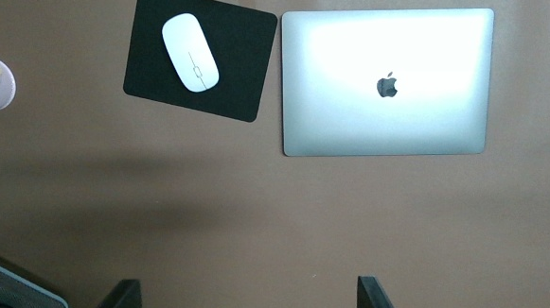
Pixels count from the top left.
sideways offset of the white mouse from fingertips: Left: 11.8 centimetres.
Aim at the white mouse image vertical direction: Up.
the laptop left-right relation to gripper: Right.
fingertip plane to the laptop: 38.6 centimetres.
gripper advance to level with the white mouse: 37.0 centimetres.
